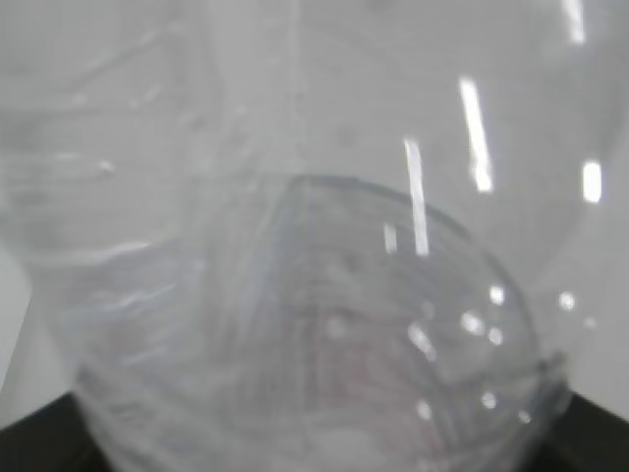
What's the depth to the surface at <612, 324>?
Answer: About 337 mm.
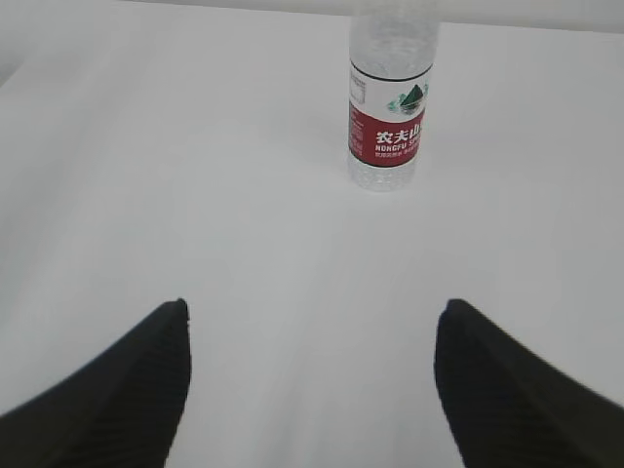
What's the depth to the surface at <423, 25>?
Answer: About 331 mm.
